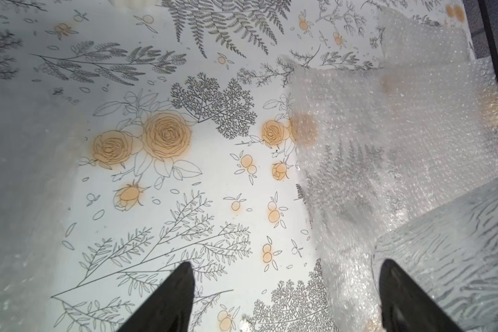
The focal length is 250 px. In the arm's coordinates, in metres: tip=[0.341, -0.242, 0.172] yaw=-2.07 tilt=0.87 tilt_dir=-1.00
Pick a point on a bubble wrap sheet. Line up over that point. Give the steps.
Bubble wrap sheet: at (399, 133)
Where the gripper would land: (200, 232)
Error right in the image ~ 0.272 m
Error up in the image ~ 0.118 m
Image right, in the arm's axes = (cos(yaw), sin(yaw)) = (cos(-2.07), sin(-2.07)) = (-0.479, -0.878)
Image up, in the arm's axes = (-sin(yaw), cos(yaw)) = (0.878, -0.479)
Move = error right * image right + error up * image up = 0.272 * (-0.479, -0.878) + 0.118 * (0.878, -0.479) = (-0.027, -0.295) m
New position = tip + move = (0.341, -0.242) + (-0.027, -0.295) = (0.314, -0.537) m
Length of the move = sqrt((-0.027)**2 + (-0.295)**2) = 0.296 m
Lined up before moving (within 0.02 m)? 0.296 >= 0.02, so no
